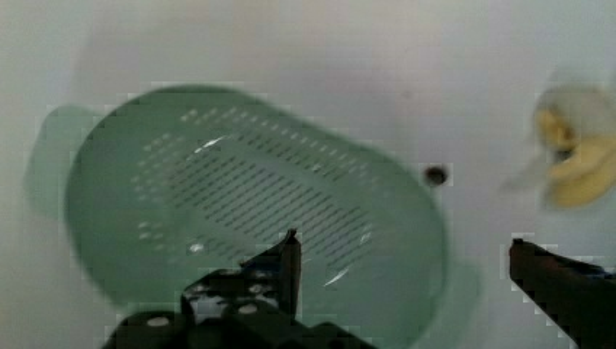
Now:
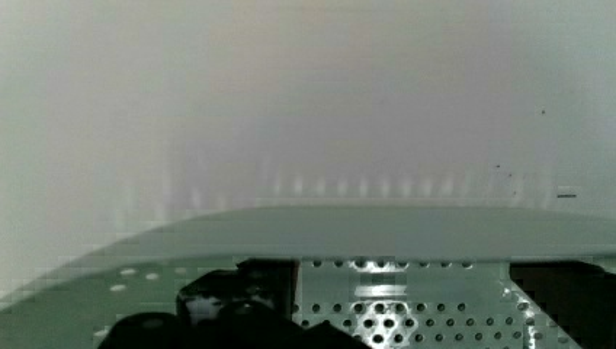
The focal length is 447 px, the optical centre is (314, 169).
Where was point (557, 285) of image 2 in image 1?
on the gripper
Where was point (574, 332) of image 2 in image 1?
on the gripper
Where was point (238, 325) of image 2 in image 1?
on the gripper
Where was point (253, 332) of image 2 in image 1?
on the gripper
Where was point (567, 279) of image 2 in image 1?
on the gripper
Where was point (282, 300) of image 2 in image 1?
on the gripper
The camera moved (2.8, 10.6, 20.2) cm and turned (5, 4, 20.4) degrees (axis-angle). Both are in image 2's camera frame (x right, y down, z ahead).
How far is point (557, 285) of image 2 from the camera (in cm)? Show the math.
In image 1: it moves with the camera, so can't triangulate
Depth by eye: about 14.5 cm
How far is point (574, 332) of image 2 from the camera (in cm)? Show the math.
In image 1: it moves with the camera, so can't triangulate
Depth by eye: about 13.5 cm
